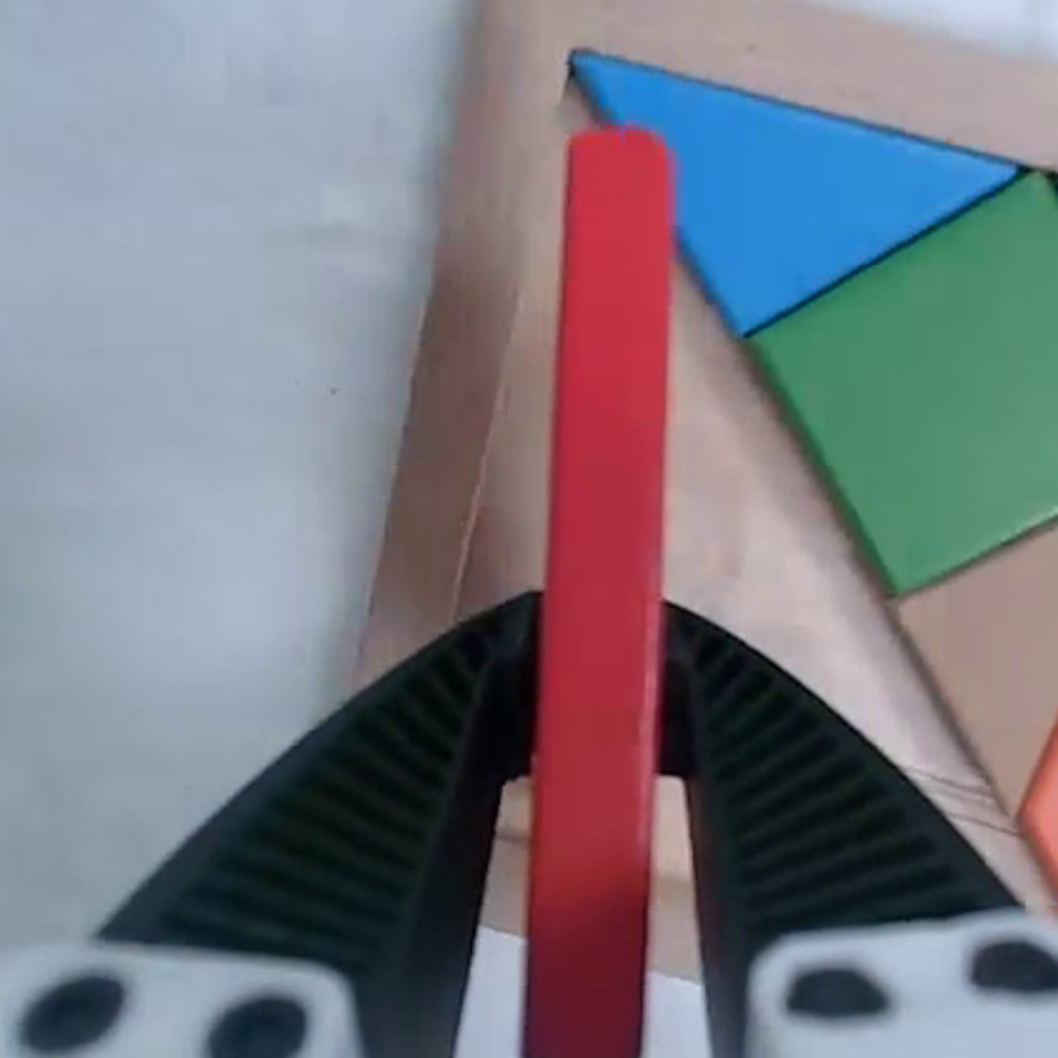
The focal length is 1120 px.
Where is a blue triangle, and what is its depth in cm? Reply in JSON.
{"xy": [789, 178], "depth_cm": 12.0}
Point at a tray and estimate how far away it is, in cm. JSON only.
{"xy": [446, 453], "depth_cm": 13.7}
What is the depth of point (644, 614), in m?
0.098
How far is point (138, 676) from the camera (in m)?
0.152
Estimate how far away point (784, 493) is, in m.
0.136
